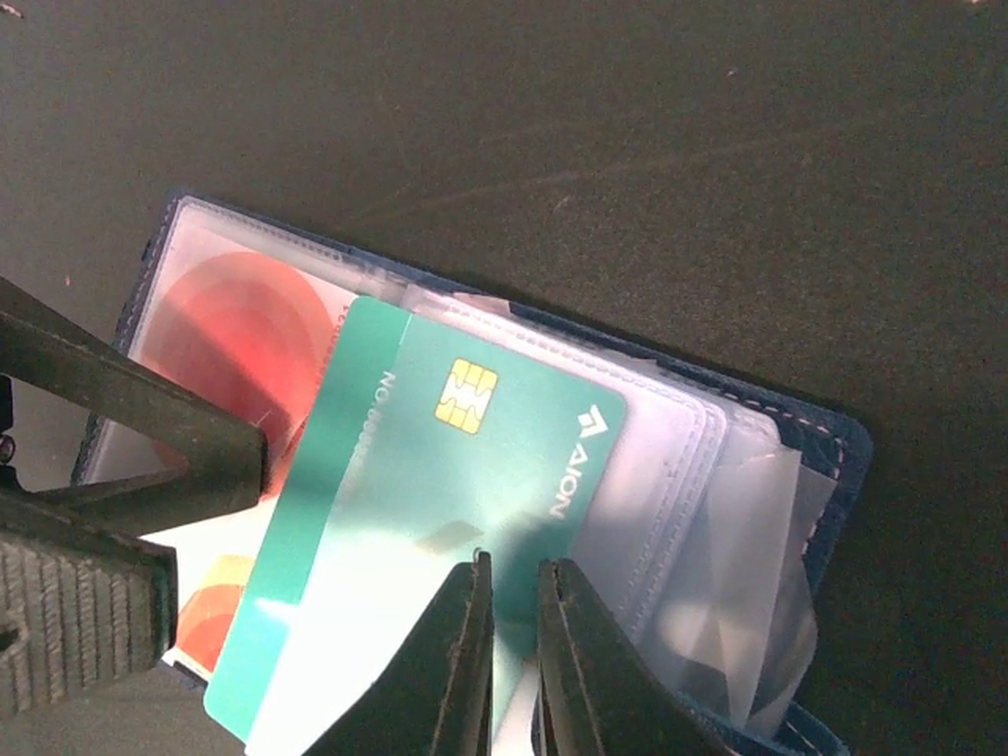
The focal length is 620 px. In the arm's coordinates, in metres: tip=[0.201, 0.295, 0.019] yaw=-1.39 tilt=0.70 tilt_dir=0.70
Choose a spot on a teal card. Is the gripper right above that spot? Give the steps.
Teal card: pixel (457, 473)
Going straight down, the gripper lands at: (521, 591)
Error right in the image ≈ -0.011 m
Error up in the image ≈ 0.018 m
Image right, in the arm's axes = (cos(yaw), sin(yaw)) = (cos(-1.39), sin(-1.39)) = (0.180, -0.984)
Image up, in the arm's axes = (-sin(yaw), cos(yaw)) = (0.984, 0.180)
Move = error right × image right + error up × image up = -0.011 × (0.180, -0.984) + 0.018 × (0.984, 0.180) = (0.016, 0.014) m
Goal = tip + move = (0.201, 0.295) + (0.016, 0.014) = (0.217, 0.309) m
Distance to move = √(0.016² + 0.014²) = 0.021 m
Lined up (within 0.02 m)? 0.021 ≥ 0.02, so no
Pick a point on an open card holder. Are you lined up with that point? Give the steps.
Open card holder: pixel (835, 449)
Going straight down, the gripper lands at: (521, 591)
Error right in the image ≈ 0.047 m
Error up in the image ≈ 0.021 m
Image right, in the arm's axes = (cos(yaw), sin(yaw)) = (cos(-1.39), sin(-1.39)) = (0.180, -0.984)
Image up, in the arm's axes = (-sin(yaw), cos(yaw)) = (0.984, 0.180)
Move = error right × image right + error up × image up = 0.047 × (0.180, -0.984) + 0.021 × (0.984, 0.180) = (0.029, -0.042) m
Goal = tip + move = (0.201, 0.295) + (0.029, -0.042) = (0.230, 0.253) m
Distance to move = √(0.029² + (-0.042)²) = 0.051 m
Lined up (within 0.02 m)? 0.051 ≥ 0.02, so no
